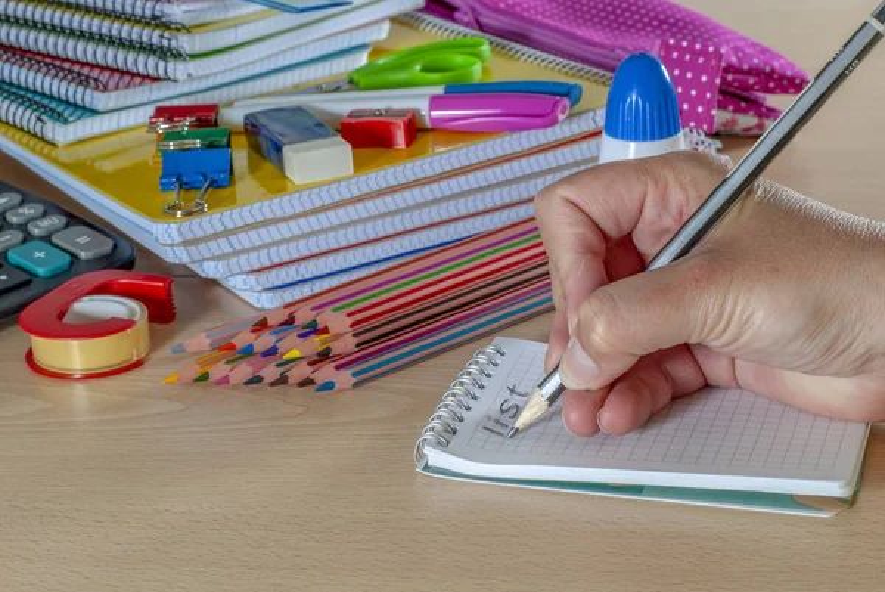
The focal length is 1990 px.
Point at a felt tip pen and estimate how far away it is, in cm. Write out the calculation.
Pixel: (434, 109)
Opposite edges: (219, 115), (570, 109)
Size in pixels = √((570 - 219)² + (115 - 109)²) = 351 px
Actual size ≈ 13.5 cm
Distance from the camera = focal length × actual size / size in pixels = 1990 × 13.5 / 351 = 76.5 cm
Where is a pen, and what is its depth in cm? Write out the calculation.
Pixel: (440, 89)
Opposite edges: (233, 104), (578, 86)
Size in pixels = √((578 - 233)² + (104 - 86)²) = 345 px
Actual size ≈ 13.6 cm
Distance from the camera = focal length × actual size / size in pixels = 1990 × 13.6 / 345 = 78.4 cm
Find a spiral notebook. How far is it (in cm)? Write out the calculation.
Pixel: (645, 456)
Opposite edges: (432, 421), (862, 465)
Size in pixels = √((862 - 432)² + (465 - 421)²) = 432 px
Actual size ≈ 13.4 cm
Distance from the camera = focal length × actual size / size in pixels = 1990 × 13.4 / 432 = 61.7 cm
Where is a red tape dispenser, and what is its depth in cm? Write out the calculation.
Pixel: (96, 324)
Opposite edges: (25, 355), (171, 293)
Size in pixels = √((171 - 25)² + (355 - 293)²) = 159 px
Actual size ≈ 5.4 cm
Distance from the camera = focal length × actual size / size in pixels = 1990 × 5.4 / 159 = 67.6 cm
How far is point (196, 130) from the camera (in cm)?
74.7
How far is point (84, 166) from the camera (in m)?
0.761
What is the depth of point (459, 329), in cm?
69.4
